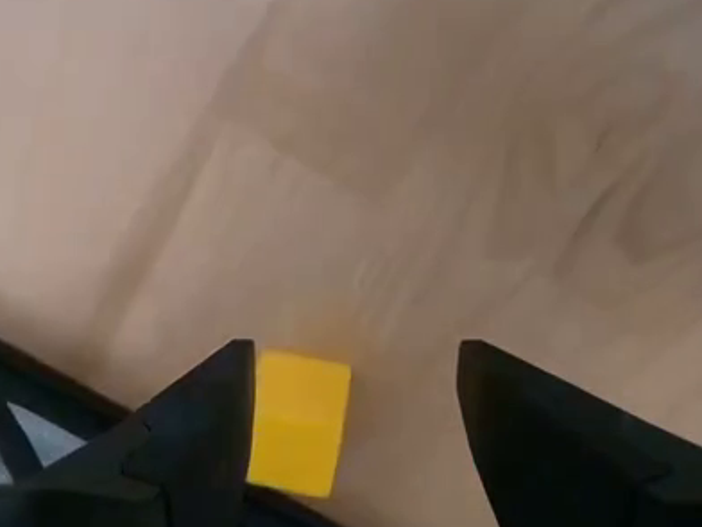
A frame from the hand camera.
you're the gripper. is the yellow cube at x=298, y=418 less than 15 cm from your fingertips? Yes.
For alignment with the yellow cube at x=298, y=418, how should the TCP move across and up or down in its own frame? Left 1.0 cm, then down 4.1 cm.
